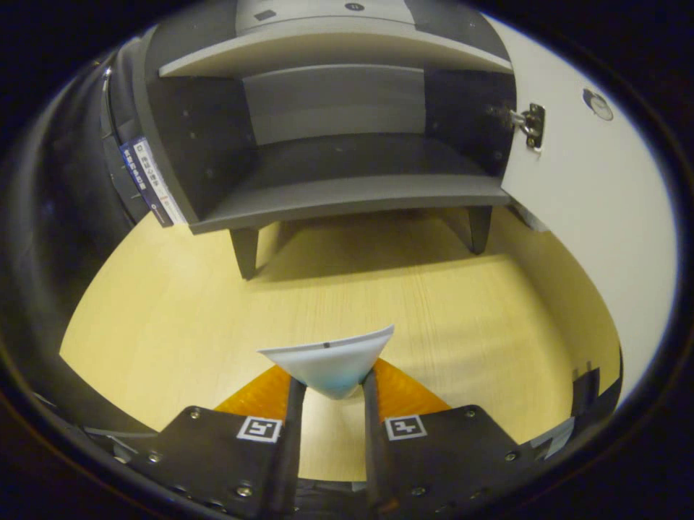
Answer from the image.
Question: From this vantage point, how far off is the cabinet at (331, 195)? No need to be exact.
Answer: Around 18 centimeters

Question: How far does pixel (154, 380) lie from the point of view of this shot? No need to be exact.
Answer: Around 16 centimeters

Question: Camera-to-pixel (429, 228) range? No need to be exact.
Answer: Around 30 centimeters

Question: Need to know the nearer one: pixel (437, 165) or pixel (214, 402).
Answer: Pixel (214, 402)

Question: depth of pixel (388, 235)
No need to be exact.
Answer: Around 30 centimeters

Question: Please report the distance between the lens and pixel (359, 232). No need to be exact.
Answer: Around 30 centimeters

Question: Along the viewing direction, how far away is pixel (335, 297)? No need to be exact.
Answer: Around 23 centimeters

